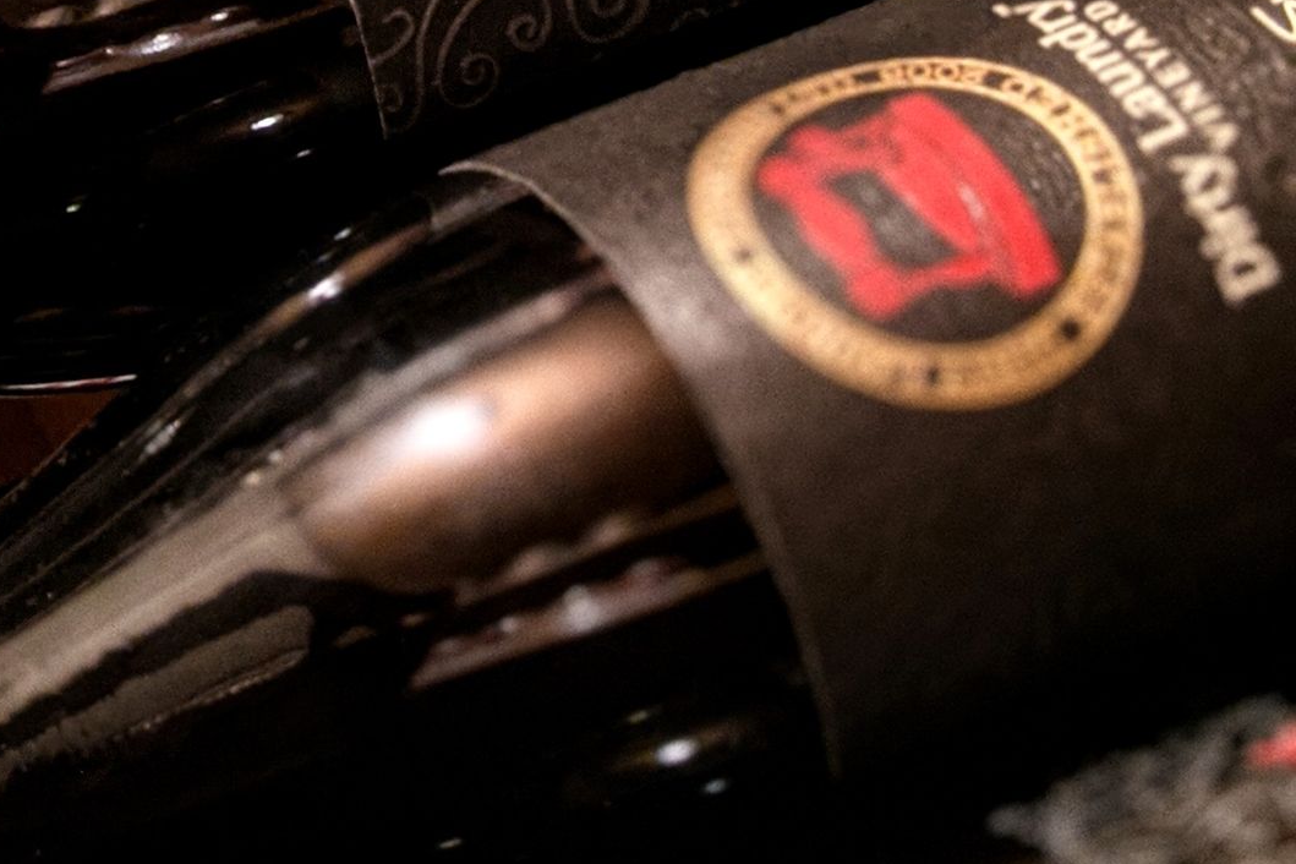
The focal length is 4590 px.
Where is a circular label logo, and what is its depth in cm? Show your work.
Location: (924, 227)
Opposite edges: (687, 190), (1141, 262)
Size in pixels = sqrt((1141 - 687)**2 + (262 - 190)**2) = 460 px
True size ~ 4.4 cm
Distance = focal length * true size / size in pixels = 4590 * 4.4 / 460 = 43.9 cm
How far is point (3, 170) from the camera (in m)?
0.522
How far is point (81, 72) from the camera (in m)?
0.512
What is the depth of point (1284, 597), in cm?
43.8
